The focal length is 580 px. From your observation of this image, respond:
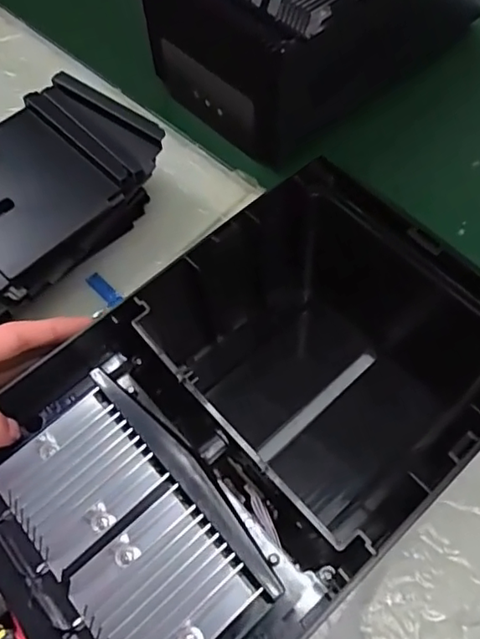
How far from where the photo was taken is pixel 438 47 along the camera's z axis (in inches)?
22.96

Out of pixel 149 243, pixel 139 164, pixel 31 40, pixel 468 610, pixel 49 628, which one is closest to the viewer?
pixel 49 628

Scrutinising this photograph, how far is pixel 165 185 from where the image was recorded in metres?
0.55

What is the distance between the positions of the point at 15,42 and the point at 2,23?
0.167ft

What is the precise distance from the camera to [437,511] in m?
0.40

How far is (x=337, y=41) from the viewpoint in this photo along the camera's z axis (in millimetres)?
500

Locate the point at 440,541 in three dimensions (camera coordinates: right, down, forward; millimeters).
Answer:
(135, 148, 391)

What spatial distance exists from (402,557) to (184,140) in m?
0.42

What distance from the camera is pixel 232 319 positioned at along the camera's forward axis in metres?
0.44

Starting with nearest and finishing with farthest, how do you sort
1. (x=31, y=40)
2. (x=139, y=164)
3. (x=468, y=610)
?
1. (x=468, y=610)
2. (x=139, y=164)
3. (x=31, y=40)

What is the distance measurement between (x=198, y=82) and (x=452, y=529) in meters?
0.47

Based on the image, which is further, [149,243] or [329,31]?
[149,243]

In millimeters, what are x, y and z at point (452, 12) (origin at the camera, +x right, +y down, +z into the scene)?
(219, -317, 574)

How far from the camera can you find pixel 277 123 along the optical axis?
21.40 inches

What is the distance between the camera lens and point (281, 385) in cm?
52.7

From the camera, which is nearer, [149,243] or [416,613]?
[416,613]

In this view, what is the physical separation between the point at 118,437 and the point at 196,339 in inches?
4.74

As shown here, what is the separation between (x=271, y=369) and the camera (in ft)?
1.69

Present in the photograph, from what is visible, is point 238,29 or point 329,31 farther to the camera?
point 238,29

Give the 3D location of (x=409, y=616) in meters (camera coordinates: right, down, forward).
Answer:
(0.108, 0.188, 0.373)

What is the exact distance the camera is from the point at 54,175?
464mm

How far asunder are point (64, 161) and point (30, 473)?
264mm

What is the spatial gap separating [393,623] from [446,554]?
2.23 inches
